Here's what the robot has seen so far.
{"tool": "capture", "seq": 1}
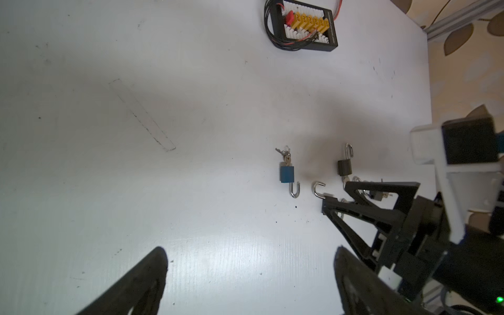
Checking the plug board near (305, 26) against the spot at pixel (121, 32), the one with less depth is the spot at pixel (121, 32).
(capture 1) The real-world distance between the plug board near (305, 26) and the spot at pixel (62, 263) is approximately 426 mm.
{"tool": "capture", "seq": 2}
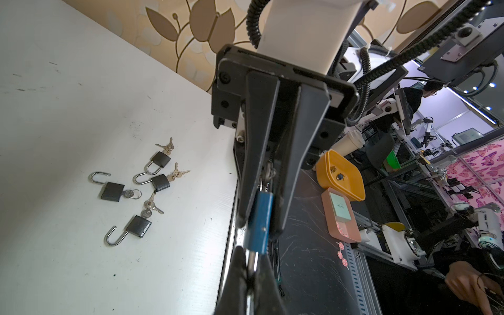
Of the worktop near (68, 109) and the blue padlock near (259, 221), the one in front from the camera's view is the blue padlock.
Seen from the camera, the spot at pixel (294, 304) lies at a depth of 426 mm.
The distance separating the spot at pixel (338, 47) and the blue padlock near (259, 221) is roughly 106 mm.
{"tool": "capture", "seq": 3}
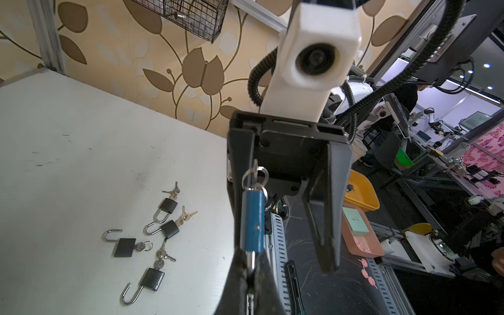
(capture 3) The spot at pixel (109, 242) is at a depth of 347 mm.
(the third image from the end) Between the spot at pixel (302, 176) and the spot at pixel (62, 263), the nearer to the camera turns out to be the spot at pixel (62, 263).
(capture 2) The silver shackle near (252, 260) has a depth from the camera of 74 mm.
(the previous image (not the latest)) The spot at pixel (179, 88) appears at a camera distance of 592 mm.
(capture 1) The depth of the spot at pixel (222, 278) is 226 mm.
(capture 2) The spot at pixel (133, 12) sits 574 mm from the camera.
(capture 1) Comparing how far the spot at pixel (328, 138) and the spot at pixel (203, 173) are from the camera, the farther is the spot at pixel (328, 138).
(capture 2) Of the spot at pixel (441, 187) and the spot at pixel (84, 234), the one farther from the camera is the spot at pixel (441, 187).
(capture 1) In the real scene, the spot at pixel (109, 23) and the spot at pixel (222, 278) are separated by 306 mm, point to point.
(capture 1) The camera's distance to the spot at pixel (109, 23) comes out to 190 mm.
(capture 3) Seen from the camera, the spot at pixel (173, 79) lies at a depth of 655 mm.
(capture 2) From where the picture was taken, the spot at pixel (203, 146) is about 524 mm away.
